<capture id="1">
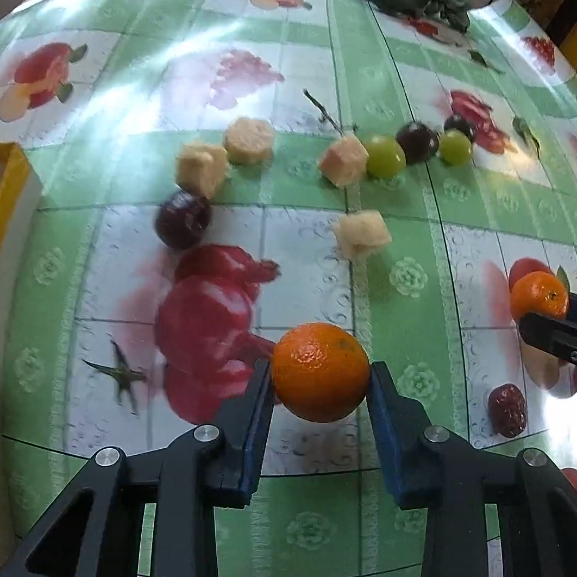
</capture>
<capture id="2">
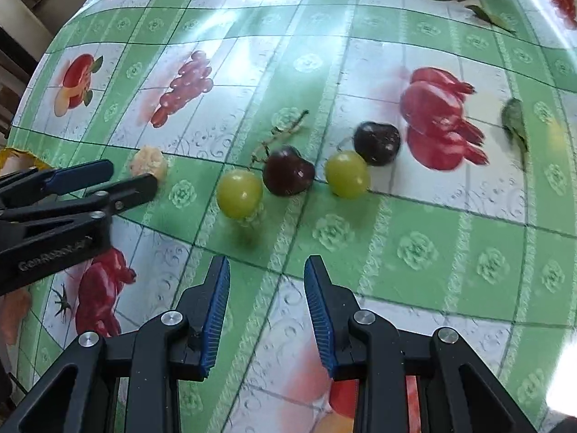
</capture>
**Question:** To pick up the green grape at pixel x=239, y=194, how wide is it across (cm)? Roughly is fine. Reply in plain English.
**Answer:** 3 centimetres

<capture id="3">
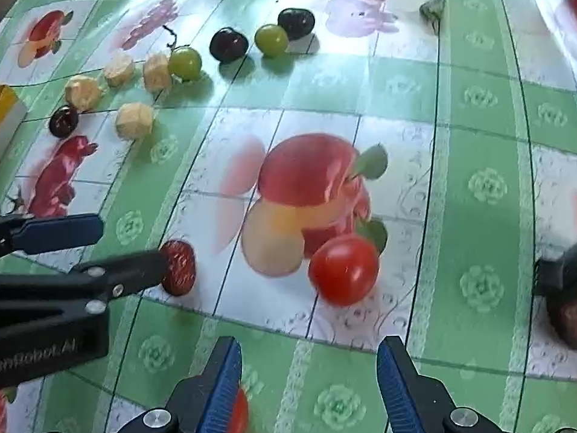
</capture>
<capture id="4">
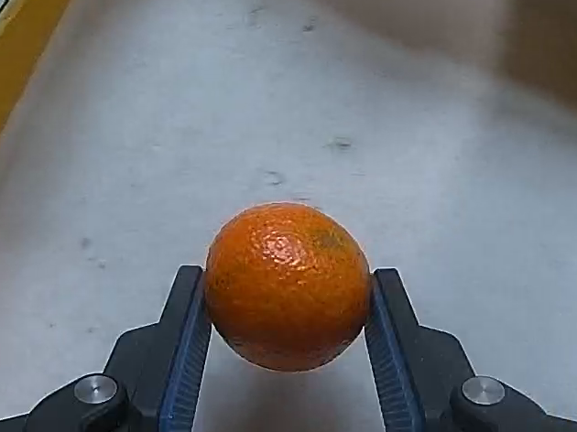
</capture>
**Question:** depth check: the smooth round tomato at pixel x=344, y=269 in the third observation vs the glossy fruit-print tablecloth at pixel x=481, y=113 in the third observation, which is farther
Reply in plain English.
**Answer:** That's the glossy fruit-print tablecloth.

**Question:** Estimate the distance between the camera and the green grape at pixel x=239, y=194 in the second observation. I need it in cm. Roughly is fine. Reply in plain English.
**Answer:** About 16 centimetres from the camera.

